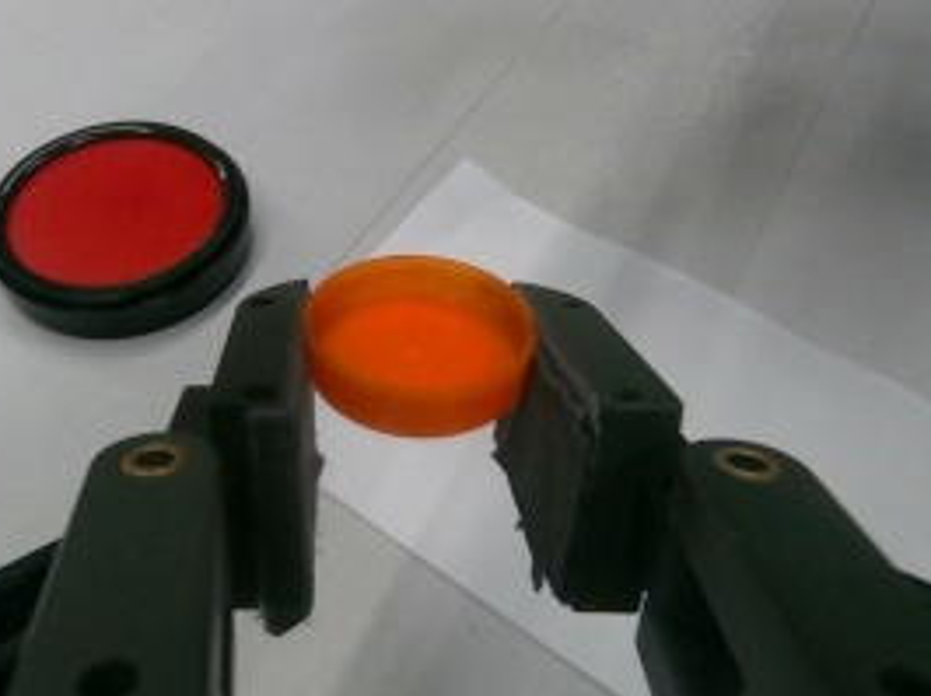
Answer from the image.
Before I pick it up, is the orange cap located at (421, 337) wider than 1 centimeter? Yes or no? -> yes
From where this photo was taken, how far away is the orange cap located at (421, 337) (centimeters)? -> About 8.6 centimeters.
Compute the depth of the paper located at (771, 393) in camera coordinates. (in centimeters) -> About 18.0 centimeters.
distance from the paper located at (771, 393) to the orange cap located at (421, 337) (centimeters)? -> Just about 13.1 centimeters.
